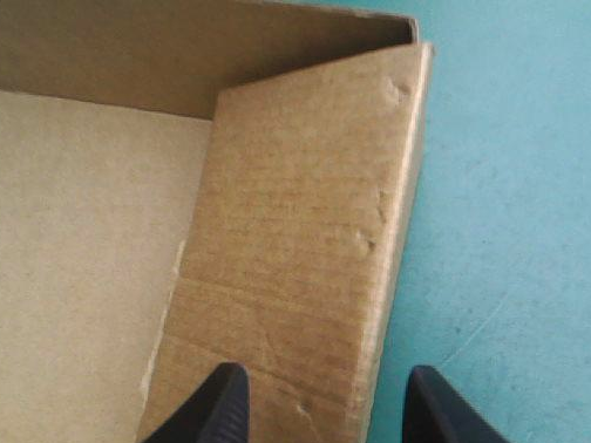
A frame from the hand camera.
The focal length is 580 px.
Aligning the claw with the box at column 181, row 178 in the gripper's own frame takes 65 mm left and 12 mm up.
In the gripper's forward direction, the gap from the tips to the box at column 181, row 178 measures 157 mm.
